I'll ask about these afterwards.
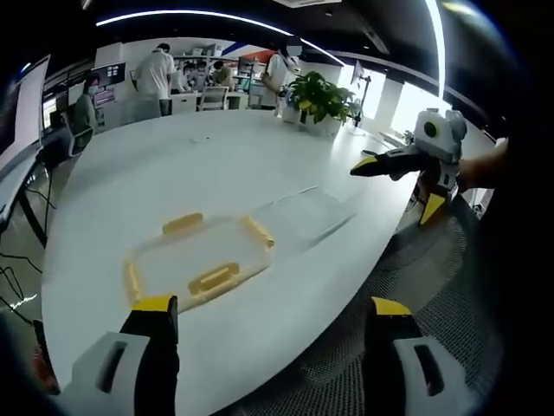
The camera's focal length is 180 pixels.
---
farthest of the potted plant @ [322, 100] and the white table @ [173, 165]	The potted plant
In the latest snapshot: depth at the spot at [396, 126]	3727 mm
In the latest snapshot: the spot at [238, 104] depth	2848 mm
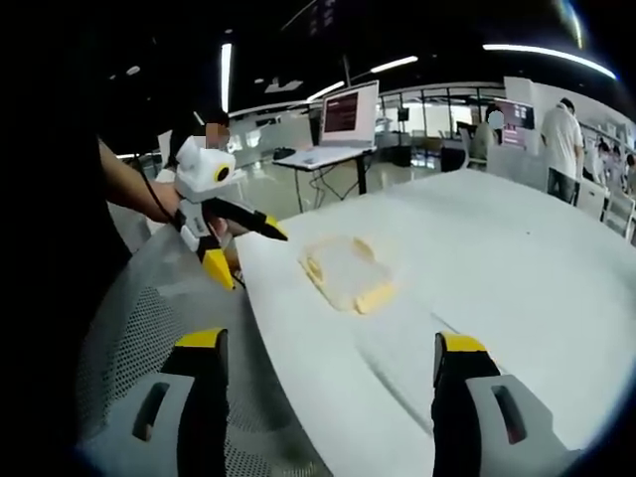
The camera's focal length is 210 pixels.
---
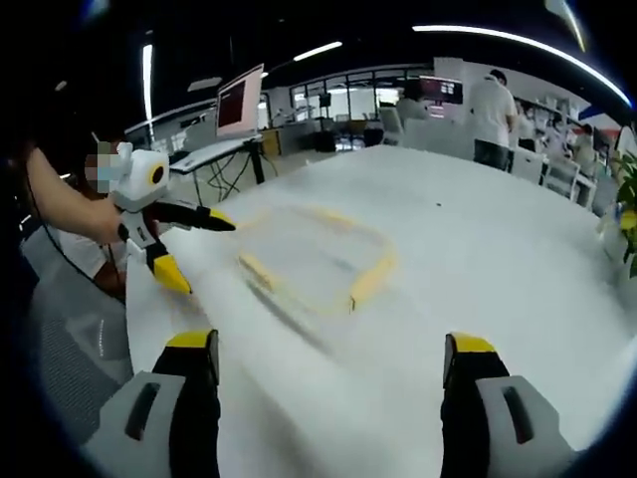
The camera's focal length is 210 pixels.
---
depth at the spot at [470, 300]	206 mm
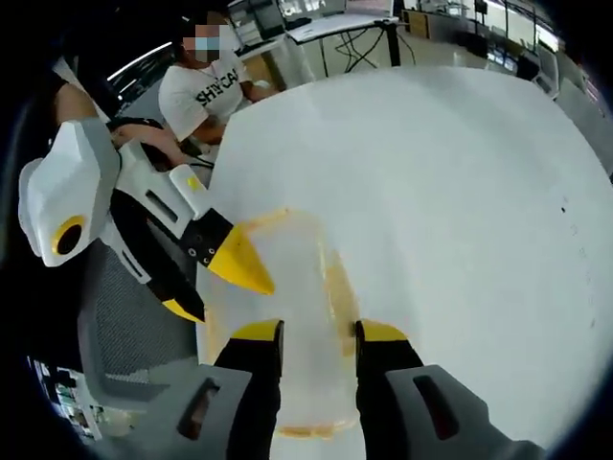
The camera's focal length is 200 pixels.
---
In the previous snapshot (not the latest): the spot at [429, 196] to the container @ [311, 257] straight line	331 mm
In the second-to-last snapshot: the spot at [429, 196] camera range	451 mm
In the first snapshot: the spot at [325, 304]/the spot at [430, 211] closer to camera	The spot at [430, 211]
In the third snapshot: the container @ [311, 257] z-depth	307 mm
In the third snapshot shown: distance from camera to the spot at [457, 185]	503 mm
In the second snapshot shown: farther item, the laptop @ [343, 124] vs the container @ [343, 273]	The laptop
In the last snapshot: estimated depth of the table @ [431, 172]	222 mm
